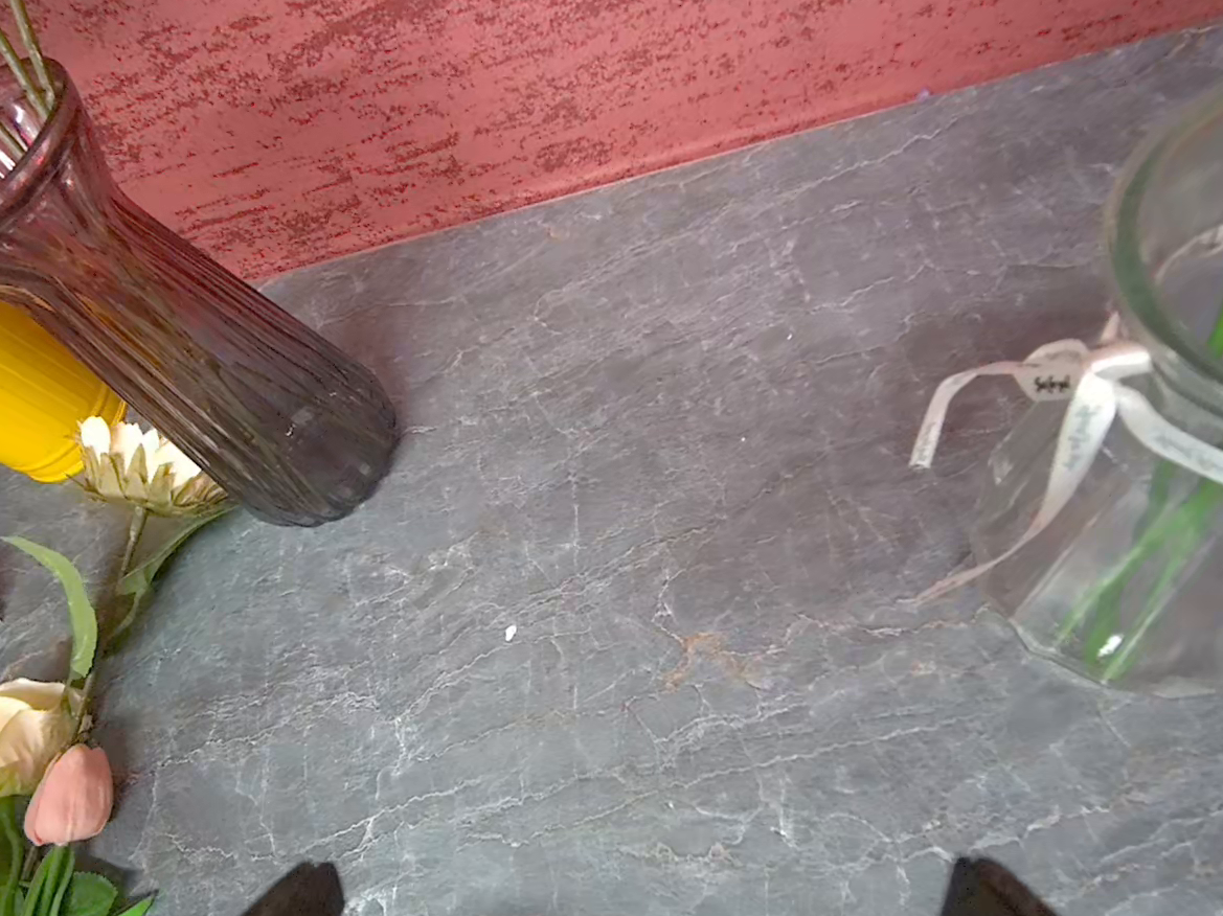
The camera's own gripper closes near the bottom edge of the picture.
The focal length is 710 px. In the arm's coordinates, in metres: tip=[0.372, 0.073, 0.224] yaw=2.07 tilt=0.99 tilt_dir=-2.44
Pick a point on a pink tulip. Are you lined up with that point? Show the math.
Pink tulip: at (67, 796)
Going straight down, the gripper lands at: (793, 912)
Error right in the image ≈ -0.348 m
Error up in the image ≈ 0.044 m
Image right, in the arm's axes = (cos(yaw), sin(yaw)) = (cos(2.07), sin(2.07)) = (-0.479, 0.878)
Image up, in the arm's axes = (-sin(yaw), cos(yaw)) = (-0.878, -0.479)
Move = error right · image right + error up · image up = -0.348 · (-0.479, 0.878) + 0.044 · (-0.878, -0.479) = (0.128, -0.327) m
Goal = tip + move = (0.372, 0.073) + (0.128, -0.327) = (0.500, -0.254) m
Length of the move = √(0.128² + (-0.327)²) = 0.351 m
Lined up (within 0.02 m)? 0.351 ≥ 0.02, so no
